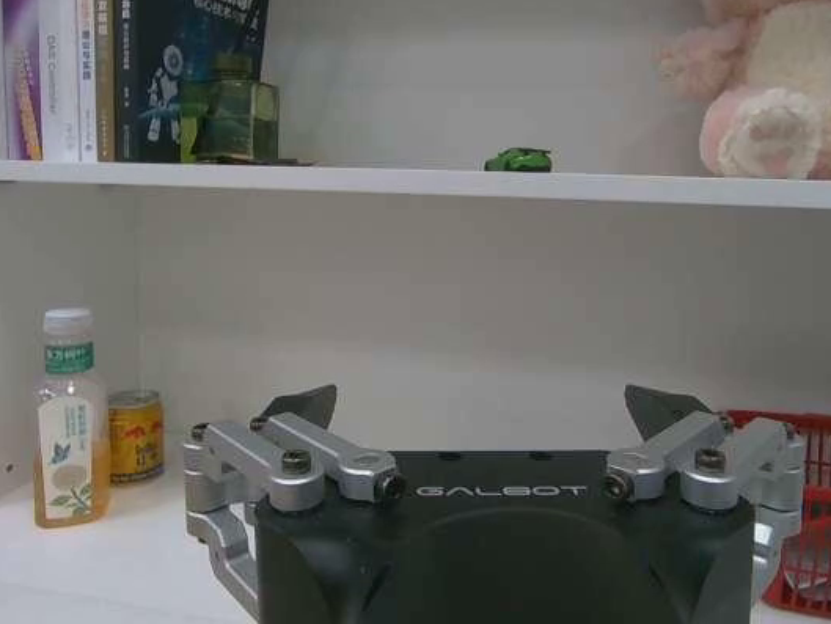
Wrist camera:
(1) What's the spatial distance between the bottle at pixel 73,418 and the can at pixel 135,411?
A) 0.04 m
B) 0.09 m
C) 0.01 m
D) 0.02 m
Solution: B
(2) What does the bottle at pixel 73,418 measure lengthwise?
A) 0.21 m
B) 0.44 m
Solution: A
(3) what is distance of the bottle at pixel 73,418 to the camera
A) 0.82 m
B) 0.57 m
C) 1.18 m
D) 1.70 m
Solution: B
